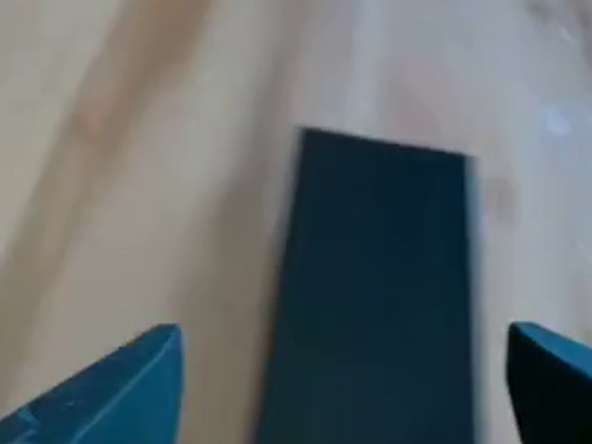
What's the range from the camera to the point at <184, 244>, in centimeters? 16.3 cm
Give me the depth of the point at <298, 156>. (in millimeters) 181 mm
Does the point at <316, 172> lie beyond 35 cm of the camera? no
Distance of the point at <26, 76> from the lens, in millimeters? 191 mm
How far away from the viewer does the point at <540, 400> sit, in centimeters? 9.2 cm
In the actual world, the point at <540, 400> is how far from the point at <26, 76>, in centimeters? 16.8 cm
